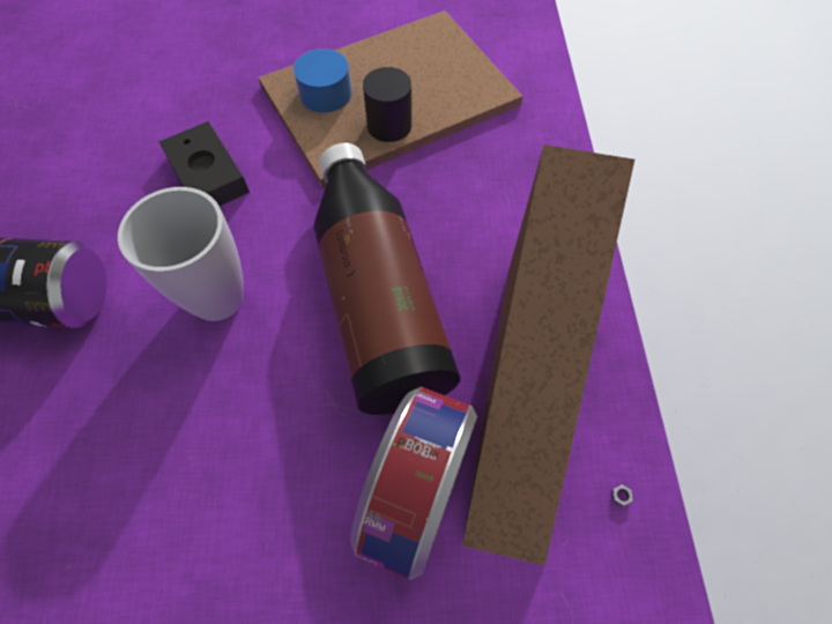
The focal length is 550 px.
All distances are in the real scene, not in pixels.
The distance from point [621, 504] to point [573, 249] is 14.3 centimetres.
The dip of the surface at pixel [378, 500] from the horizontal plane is 30°.
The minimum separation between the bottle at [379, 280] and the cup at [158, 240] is 4.8 centimetres.
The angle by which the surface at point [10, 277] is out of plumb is 66°.
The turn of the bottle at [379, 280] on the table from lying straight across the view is 74°.
